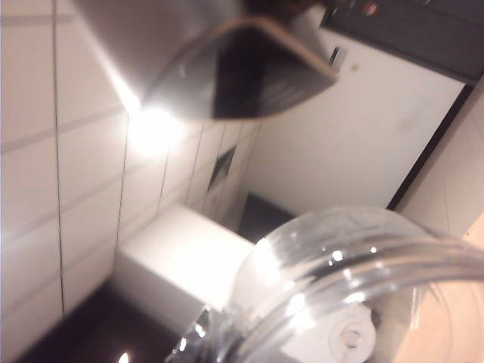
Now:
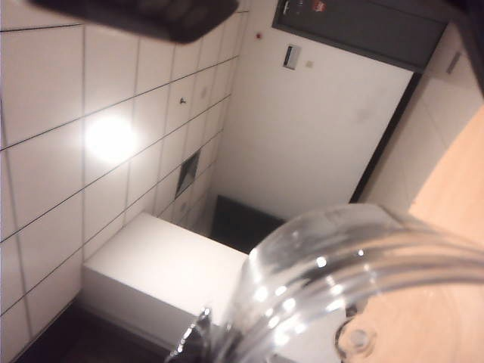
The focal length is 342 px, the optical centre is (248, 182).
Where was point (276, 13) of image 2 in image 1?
[325, 14]
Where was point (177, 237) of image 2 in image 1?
[206, 231]
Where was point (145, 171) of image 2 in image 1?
[182, 163]
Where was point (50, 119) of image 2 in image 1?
[99, 107]
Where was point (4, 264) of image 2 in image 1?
[45, 241]
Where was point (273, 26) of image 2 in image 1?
[321, 25]
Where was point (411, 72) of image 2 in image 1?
[462, 84]
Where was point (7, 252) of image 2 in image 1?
[49, 227]
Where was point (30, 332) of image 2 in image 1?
[63, 307]
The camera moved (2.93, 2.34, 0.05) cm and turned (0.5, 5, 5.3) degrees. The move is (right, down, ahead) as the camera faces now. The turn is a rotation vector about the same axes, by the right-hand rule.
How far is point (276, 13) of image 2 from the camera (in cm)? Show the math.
Match in image 1: (325, 14)
Lens distortion: small
Corrected for the turn = (325, 14) rotated by (-0.5, -5, -5.3) degrees = (279, 15)
Disparity in x = 279 - 276 = 3 px, too small to triangulate
Depth by eye: about 408.2 cm
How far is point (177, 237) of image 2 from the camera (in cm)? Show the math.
Match in image 1: (206, 231)
Lens distortion: small
Corrected for the turn = (206, 231) rotated by (-0.5, -5, -5.3) degrees = (180, 240)
Disparity in x = 180 - 177 = 3 px, too small to triangulate
Depth by eye: about 338.1 cm
